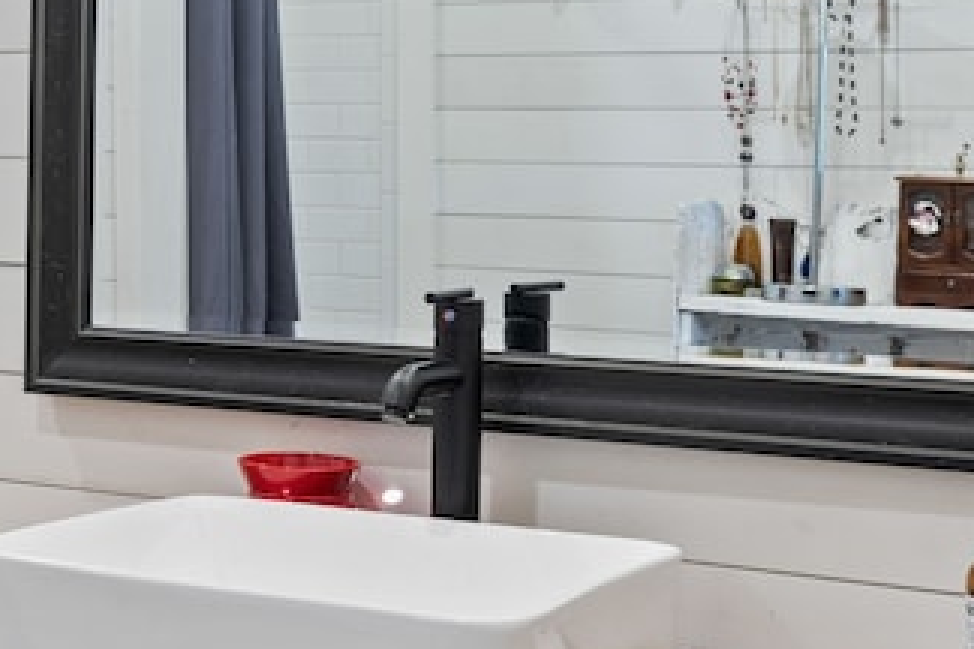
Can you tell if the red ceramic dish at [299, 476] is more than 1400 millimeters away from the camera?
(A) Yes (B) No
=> (A) Yes
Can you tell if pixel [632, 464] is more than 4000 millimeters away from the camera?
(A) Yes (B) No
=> (B) No
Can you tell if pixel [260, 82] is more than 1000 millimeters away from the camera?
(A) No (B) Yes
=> (B) Yes
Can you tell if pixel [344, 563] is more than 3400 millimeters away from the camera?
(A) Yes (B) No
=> (B) No
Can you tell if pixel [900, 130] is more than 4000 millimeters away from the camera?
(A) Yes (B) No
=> (B) No
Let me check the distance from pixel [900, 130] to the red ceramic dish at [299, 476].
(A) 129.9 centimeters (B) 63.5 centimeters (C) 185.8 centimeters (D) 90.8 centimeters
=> (B) 63.5 centimeters
